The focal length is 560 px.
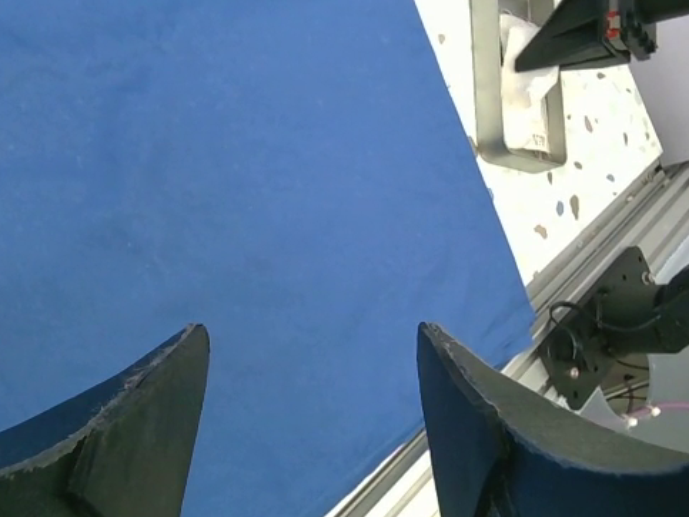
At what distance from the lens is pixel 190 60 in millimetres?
332

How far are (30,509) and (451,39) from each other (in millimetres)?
485

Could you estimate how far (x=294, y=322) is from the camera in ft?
1.155

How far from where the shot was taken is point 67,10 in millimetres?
295

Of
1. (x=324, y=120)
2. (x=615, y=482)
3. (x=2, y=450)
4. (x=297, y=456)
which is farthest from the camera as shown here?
(x=324, y=120)

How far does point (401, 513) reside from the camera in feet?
1.261

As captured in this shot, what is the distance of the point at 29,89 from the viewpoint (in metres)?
0.281

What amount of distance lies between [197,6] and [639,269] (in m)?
0.497

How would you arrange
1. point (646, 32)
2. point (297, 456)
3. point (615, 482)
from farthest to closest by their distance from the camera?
point (646, 32) > point (297, 456) > point (615, 482)

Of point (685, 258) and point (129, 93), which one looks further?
point (685, 258)

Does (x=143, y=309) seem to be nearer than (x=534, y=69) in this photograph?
Yes

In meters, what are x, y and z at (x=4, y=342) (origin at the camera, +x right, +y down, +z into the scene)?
(-0.161, 0.040, 0.263)

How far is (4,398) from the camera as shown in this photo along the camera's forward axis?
261mm

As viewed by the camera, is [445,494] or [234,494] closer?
[445,494]

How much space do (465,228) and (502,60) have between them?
0.157 metres

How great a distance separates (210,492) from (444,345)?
0.776 feet

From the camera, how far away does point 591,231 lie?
22.17 inches

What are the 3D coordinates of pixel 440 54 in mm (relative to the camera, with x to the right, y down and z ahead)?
(81, -173, 464)

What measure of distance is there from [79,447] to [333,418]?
0.298 metres

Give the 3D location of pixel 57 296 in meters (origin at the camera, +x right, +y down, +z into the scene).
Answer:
(-0.144, 0.019, 0.278)

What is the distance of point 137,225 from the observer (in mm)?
304

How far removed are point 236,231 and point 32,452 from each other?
0.270 meters

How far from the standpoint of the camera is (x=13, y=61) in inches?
10.93
